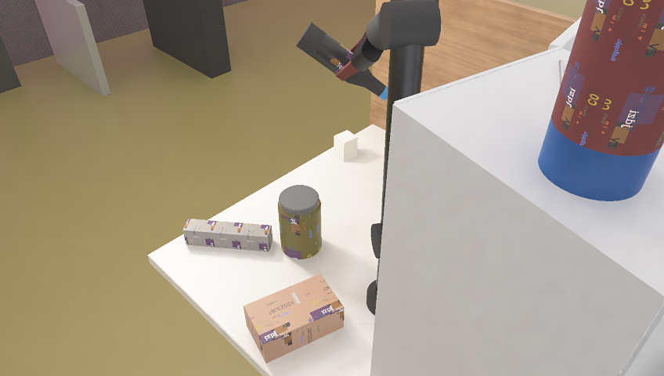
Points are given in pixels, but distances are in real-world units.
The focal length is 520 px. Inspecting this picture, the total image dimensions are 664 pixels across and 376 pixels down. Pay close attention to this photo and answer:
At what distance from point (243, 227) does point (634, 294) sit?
89.3cm

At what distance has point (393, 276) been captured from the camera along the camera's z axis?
0.597 m

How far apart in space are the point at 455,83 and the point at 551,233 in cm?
20.0

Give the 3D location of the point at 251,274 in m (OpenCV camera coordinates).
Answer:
(-0.168, 0.181, 1.087)

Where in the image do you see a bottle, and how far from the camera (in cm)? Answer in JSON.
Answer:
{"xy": [337, 59], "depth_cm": 111.2}

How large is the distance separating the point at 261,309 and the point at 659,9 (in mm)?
790

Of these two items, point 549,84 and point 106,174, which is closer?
point 549,84

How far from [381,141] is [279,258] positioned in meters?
0.518

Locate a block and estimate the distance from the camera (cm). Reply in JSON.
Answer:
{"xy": [345, 146], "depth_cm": 136.5}

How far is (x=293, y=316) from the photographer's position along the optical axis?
3.052 ft

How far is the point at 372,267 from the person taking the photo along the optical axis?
1.102 metres

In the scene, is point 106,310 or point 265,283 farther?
point 106,310

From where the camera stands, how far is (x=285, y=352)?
0.936 m

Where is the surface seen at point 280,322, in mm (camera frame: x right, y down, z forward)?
(-91, 238, 921)

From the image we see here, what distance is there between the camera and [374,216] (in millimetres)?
1226

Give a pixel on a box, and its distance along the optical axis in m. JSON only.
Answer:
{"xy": [294, 317], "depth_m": 0.929}

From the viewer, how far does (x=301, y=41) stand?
43.26 inches

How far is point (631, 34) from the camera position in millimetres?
303

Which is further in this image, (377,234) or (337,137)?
(337,137)

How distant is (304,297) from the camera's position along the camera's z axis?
0.964 meters
